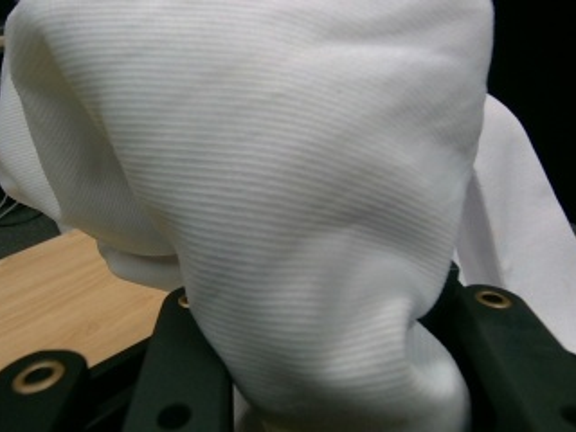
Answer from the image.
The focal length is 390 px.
Query: What's nearer the camera in this picture, pixel (308, 411) or pixel (27, 323)?
Result: pixel (308, 411)
Query: Estimate how far from the lens pixel (135, 357) is. (in centimetres) Just the number.
Result: 7.4
Query: Say the depth of pixel (283, 76). (in centimetres) Just the number.
Result: 5.4
Query: What distance separates pixel (458, 346) from the camera? (in centimetres) Just the number.
Result: 7.4
